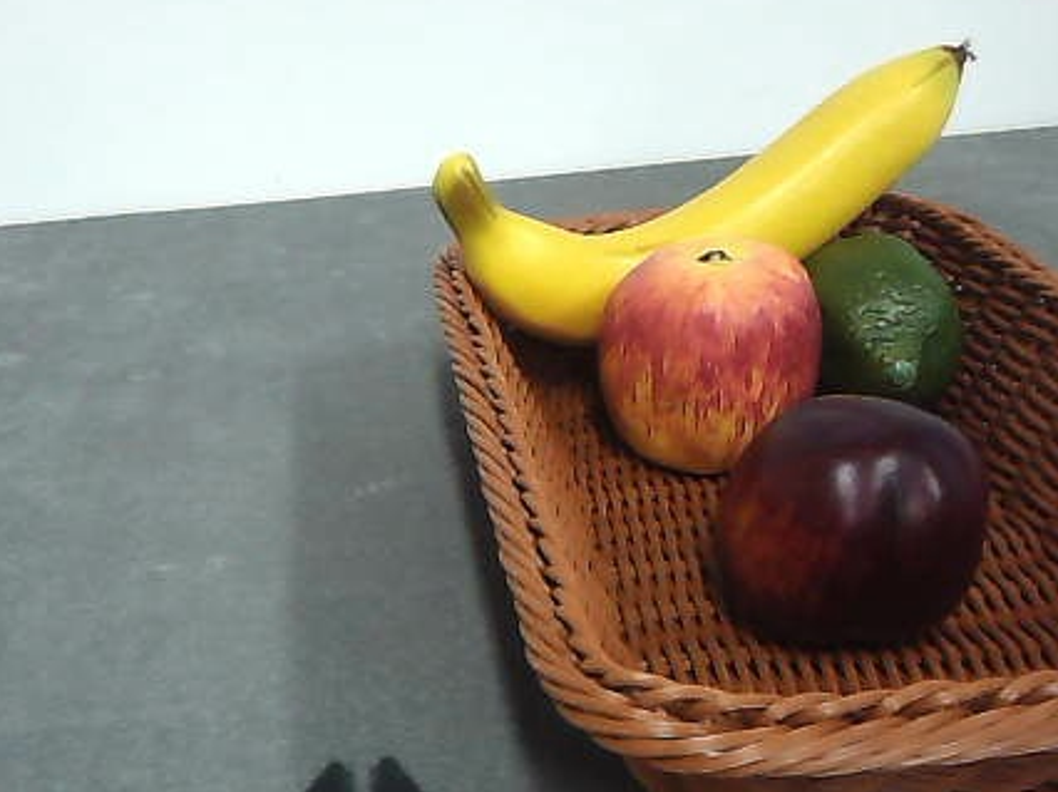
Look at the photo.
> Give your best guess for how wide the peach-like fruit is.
68 mm.
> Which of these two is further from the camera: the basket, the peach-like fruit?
The peach-like fruit.
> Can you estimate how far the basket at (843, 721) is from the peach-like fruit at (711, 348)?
161 mm.
